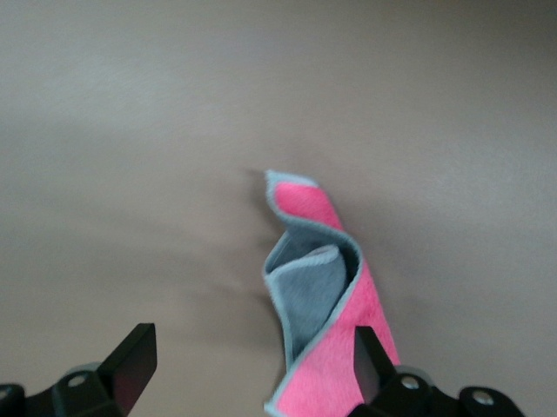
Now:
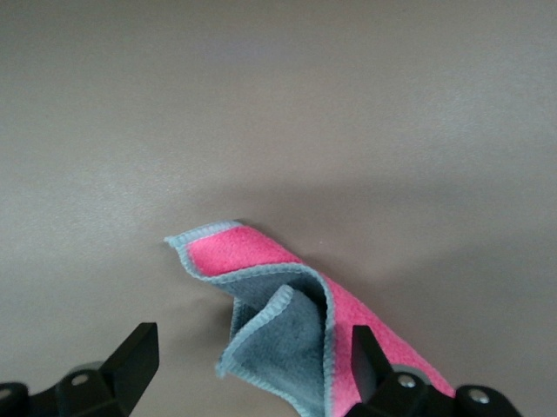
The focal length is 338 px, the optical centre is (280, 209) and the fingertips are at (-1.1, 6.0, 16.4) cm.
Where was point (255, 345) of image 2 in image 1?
[295, 277]
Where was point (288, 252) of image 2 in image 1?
[341, 223]
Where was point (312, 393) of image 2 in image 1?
[311, 326]
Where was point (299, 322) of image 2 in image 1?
[335, 275]
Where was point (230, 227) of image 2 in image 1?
[312, 185]
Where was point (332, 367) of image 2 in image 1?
[339, 314]
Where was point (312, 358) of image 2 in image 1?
[329, 302]
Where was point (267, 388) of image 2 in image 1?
[279, 310]
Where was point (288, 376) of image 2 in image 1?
[305, 307]
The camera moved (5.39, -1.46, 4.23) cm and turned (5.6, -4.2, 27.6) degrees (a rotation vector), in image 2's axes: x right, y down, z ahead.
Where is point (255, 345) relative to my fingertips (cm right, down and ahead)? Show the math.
Same point in image 1: (295, 277)
Lens distortion: small
With the camera's turn undone = (295, 277) rotated by (-5.6, 4.2, -27.6) degrees = (358, 290)
Shift in x = 358 − 255 = 103 px
Pixels from centre = 358 − 280 = 78 px
Depth = (focal length × move right − pixels from centre × move ahead) ÷ shift = (338 × 5.39 − 78 × 4.23) ÷ 103 = (1821.82 − 329.94) ÷ 103 = 1491.88 ÷ 103 = 14.5 cm
Right of the camera = (x − centre x) × depth ÷ focal length = (255 − 280) × 14.5 ÷ 338 = -1.1 cm
Down from the camera = (y − centre y) × depth ÷ focal length = (345 − 209) × 14.5 ÷ 338 = 5.8 cm
Offset = (right, down, depth) − fingertips = (-1.1, 5.8, 14.5) − (-1.1, 6.0, 16.4) = (0.0, -0.2, -1.9) cm
Is that point where the fingertips would close? yes
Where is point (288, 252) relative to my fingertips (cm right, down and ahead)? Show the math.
Same point in image 1: (341, 223)
Lens distortion: small
With the camera's turn undone = (341, 223) rotated by (-5.6, 4.2, -27.6) degrees = (374, 219)
Shift in x = 374 − 288 = 86 px
Pixels from centre = 374 − 280 = 94 px
Depth = (focal length × move right − pixels from centre × move ahead) ÷ shift = (338 × 5.39 − 94 × 4.23) ÷ 86 = (1821.82 − 397.62) ÷ 86 = 1424.2 ÷ 86 = 16.6 cm
Right of the camera = (x − centre x) × depth ÷ focal length = (288 − 280) × 16.6 ÷ 338 = 0.4 cm
Down from the camera = (y − centre y) × depth ÷ focal length = (252 − 209) × 16.6 ÷ 338 = 2.1 cm
Offset = (right, down, depth) − fingertips = (0.4, 2.1, 16.6) − (-1.1, 6.0, 16.4) = (1.5, -3.9, 0.2) cm
Is that point where the fingertips would close? no
